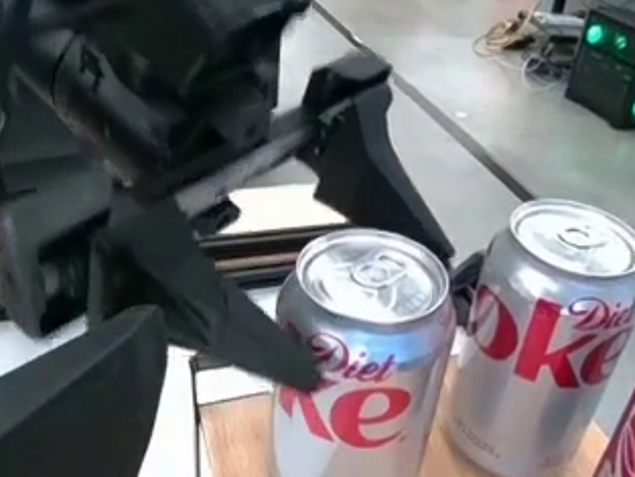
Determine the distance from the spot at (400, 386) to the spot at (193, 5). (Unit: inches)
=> 5.4
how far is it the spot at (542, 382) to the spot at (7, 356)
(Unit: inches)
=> 17.9
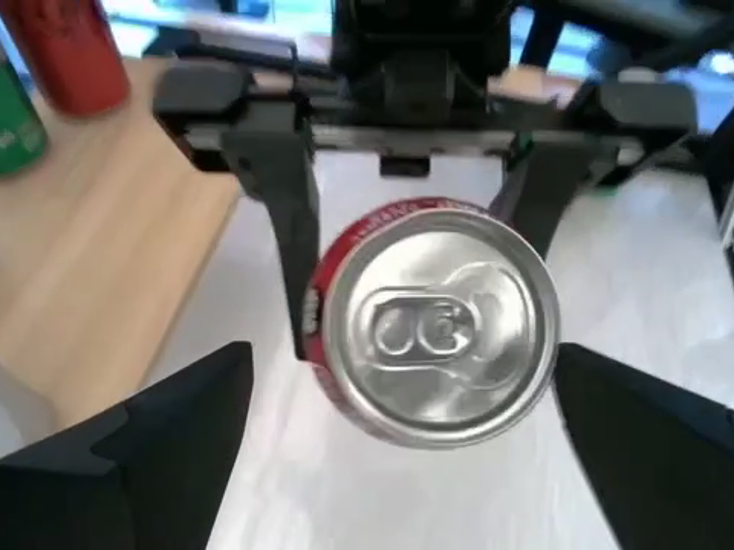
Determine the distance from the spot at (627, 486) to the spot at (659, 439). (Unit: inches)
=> 0.5
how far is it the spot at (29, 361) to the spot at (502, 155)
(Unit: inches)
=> 10.0
